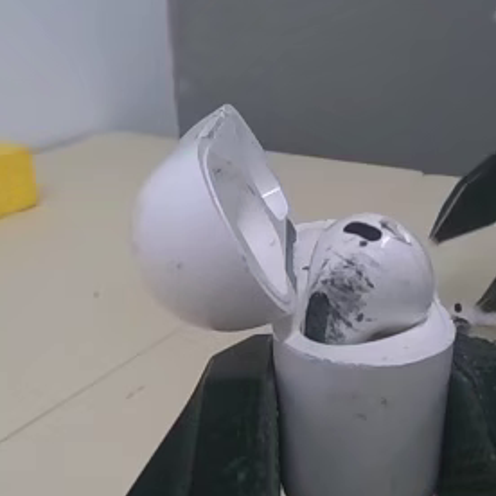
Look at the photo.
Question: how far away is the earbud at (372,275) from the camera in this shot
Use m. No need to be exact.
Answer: 0.07

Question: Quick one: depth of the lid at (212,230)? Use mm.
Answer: 73

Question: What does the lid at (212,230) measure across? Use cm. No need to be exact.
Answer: 2

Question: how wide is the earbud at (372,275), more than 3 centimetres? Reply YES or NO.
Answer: NO

